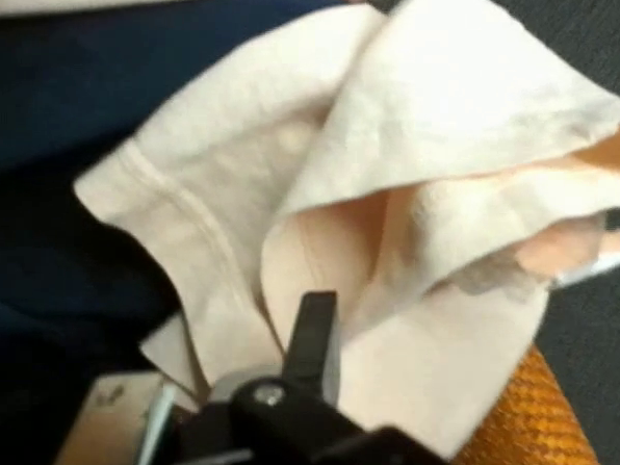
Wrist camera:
What's the spatial distance between the point at (159, 328) and the point at (207, 156) (cm)? Return JSON.
Answer: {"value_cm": 5.8}
Camera distance of the point at (36, 394) (cm)? Return JSON.
Answer: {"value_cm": 23.6}
is the point at (173, 160) behind the point at (548, 185) depth-wise
Return JSON.
Answer: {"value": true}
What's the distance from my viewpoint to the point at (159, 328) (cm)? Return JSON.
Answer: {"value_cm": 23.9}
Estimate depth: the point at (129, 85). In cm, please. Return JSON.
Answer: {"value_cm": 21.7}
Give the depth of the point at (305, 36) relative to the camera. In cm, please. Return JSON.
Answer: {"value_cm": 21.1}
